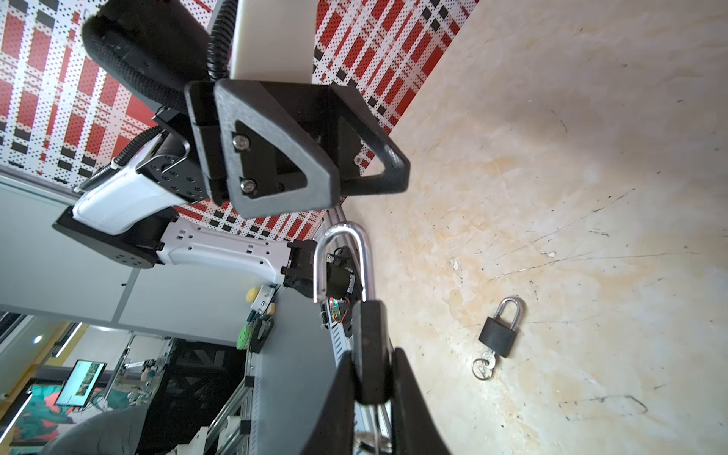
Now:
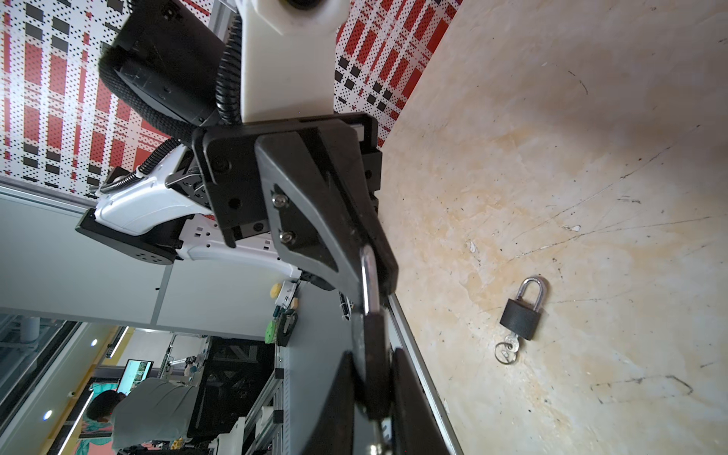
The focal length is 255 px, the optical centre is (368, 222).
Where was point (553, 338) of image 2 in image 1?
[527, 357]
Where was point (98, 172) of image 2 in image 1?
[72, 156]
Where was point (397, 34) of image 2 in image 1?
[395, 54]
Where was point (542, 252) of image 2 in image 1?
[520, 274]
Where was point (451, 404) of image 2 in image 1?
hidden
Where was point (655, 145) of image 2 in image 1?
[622, 185]
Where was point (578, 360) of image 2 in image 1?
[548, 379]
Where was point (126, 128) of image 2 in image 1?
[109, 114]
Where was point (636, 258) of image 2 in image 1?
[603, 286]
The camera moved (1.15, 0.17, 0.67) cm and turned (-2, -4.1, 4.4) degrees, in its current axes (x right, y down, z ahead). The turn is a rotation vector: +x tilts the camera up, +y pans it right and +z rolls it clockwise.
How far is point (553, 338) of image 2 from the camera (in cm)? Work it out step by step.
Match in image 1: (527, 357)
Lens distortion: small, but non-square pixels can throw off triangulation
Depth by eye ≈ 24.4 cm
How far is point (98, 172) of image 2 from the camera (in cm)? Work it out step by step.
Match in image 1: (72, 156)
Lens distortion: small
Corrected for the turn = (72, 156) rotated by (2, 4.1, -4.4) degrees = (106, 173)
Disparity in x = 106 - 98 = 8 px, too small to triangulate
Depth by eye ≈ 59.8 cm
